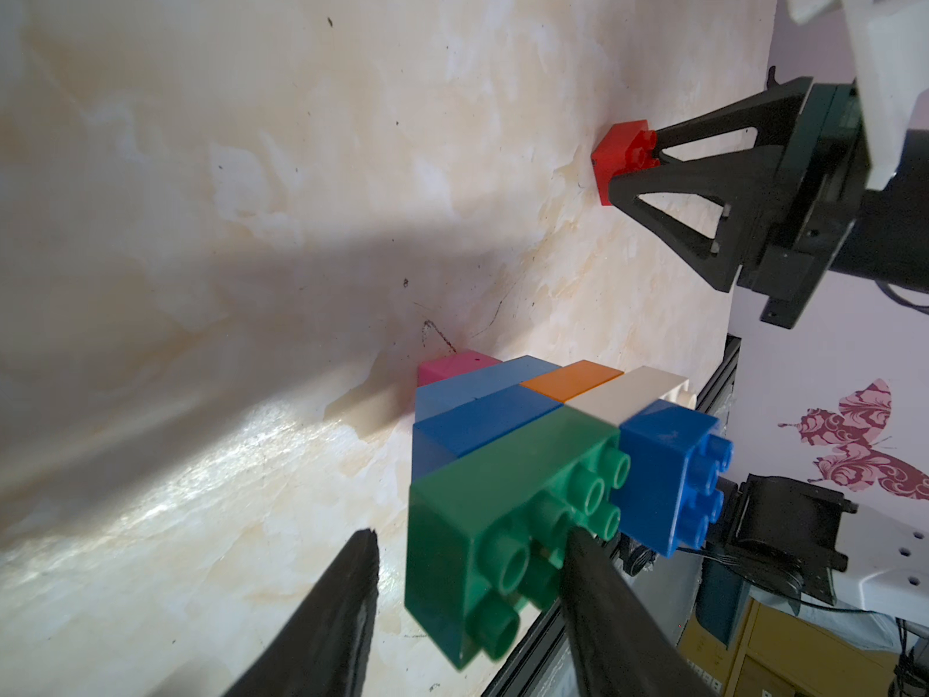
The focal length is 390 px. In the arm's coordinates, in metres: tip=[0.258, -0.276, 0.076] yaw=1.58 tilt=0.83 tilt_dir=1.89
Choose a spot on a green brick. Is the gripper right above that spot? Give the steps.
Green brick: at (484, 481)
Going straight down, the gripper lands at: (466, 554)
Offset right in the image: about -0.003 m
Offset up in the image: about 0.023 m
Image right, in the arm's axes = (cos(yaw), sin(yaw)) = (cos(1.58), sin(1.58)) = (-0.009, 1.000)
Image up, in the arm's axes = (-sin(yaw), cos(yaw)) = (-1.000, -0.009)
Move = offset right * image right + offset up * image up = -0.003 * (-0.009, 1.000) + 0.023 * (-1.000, -0.009) = (-0.023, -0.003) m
Target = tip + move = (0.258, -0.276) + (-0.023, -0.003) = (0.235, -0.279) m
Distance to move = sqrt((-0.023)^2 + (-0.003)^2) = 0.023 m
Lined up (within 0.02 m)? 0.023 >= 0.02, so no
